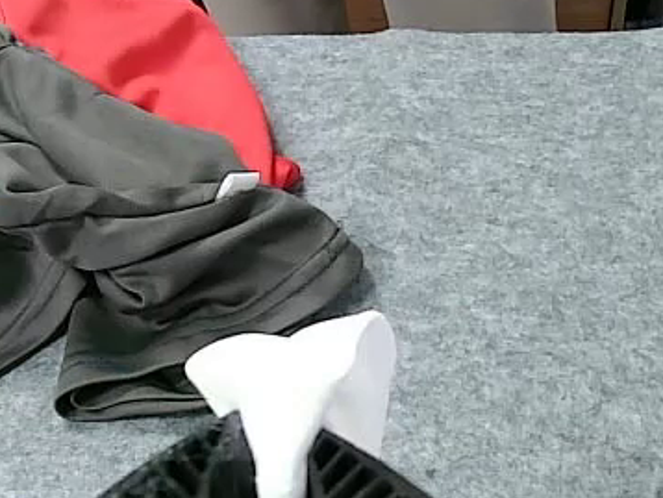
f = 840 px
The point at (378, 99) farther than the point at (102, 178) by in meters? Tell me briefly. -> 0.117 m more distance.
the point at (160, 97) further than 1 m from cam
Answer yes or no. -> No.
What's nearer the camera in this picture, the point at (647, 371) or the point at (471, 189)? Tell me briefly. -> It's the point at (647, 371).
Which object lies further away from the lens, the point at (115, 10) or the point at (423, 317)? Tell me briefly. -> My answer is the point at (115, 10).
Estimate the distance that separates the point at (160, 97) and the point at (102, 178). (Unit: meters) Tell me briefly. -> About 0.110 m apart.
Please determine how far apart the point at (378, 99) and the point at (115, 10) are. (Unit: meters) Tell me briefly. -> Close to 0.154 m.
